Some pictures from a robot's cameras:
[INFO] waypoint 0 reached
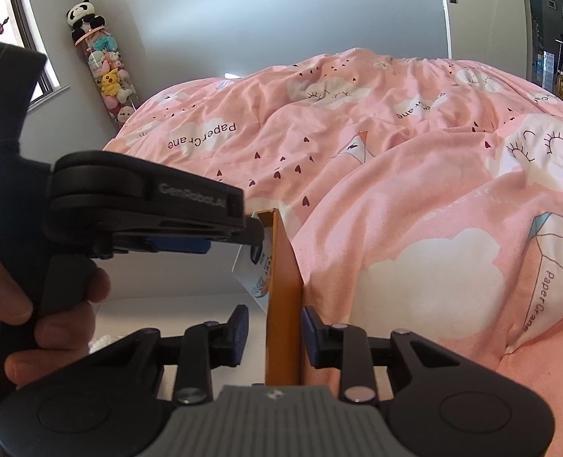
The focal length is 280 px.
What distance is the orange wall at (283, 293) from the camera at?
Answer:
201 mm
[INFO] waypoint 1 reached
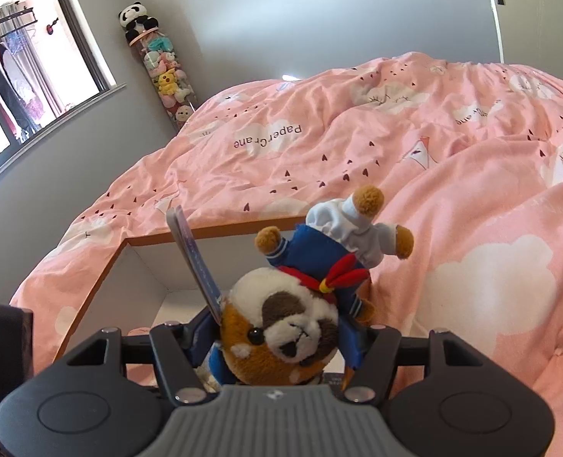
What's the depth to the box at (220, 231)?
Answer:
297 mm
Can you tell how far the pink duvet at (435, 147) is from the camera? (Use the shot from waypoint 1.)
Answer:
454 mm
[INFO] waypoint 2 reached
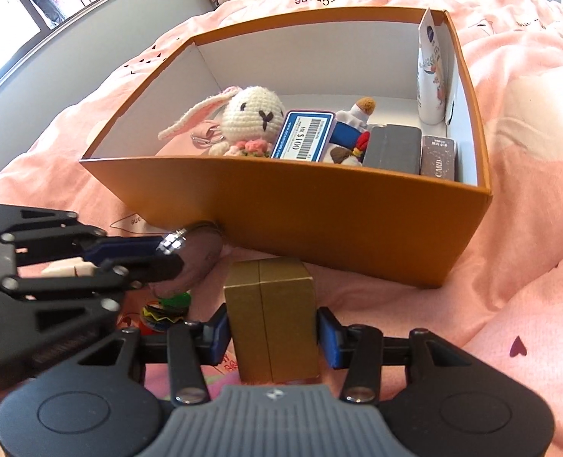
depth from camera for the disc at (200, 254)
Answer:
197 mm
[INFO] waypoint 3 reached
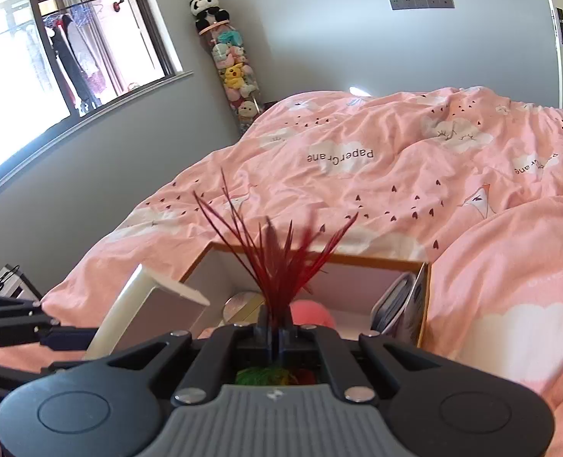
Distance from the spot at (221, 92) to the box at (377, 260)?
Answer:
2270 mm
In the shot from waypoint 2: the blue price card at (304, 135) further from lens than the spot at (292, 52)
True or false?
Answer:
false
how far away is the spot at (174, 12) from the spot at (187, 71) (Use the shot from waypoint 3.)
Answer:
550 mm
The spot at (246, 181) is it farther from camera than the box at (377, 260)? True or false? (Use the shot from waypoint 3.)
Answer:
true
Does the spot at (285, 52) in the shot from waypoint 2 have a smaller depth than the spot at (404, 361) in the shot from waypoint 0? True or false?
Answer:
false
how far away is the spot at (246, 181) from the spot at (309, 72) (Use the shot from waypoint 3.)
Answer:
1673 mm
